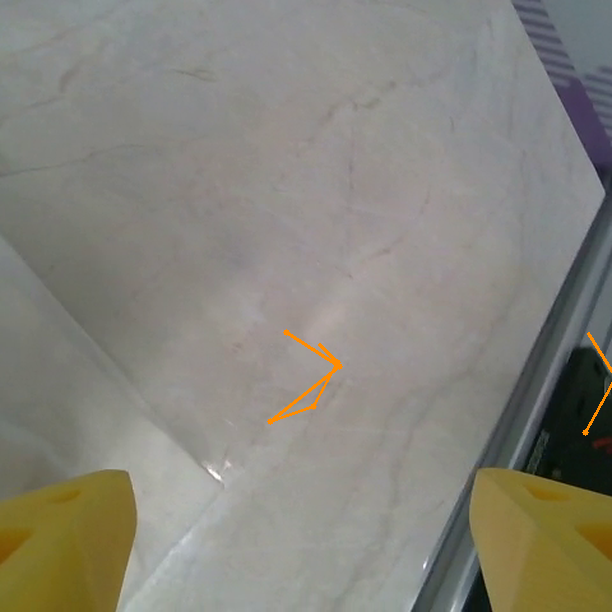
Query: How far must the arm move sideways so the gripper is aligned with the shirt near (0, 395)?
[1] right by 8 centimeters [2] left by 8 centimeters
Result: [2] left by 8 centimeters
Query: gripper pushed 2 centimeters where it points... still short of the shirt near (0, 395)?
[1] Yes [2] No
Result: [1] Yes
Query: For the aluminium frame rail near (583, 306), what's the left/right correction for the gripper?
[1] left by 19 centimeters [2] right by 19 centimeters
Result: [2] right by 19 centimeters
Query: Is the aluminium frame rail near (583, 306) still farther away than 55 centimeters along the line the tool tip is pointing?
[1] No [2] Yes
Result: [1] No
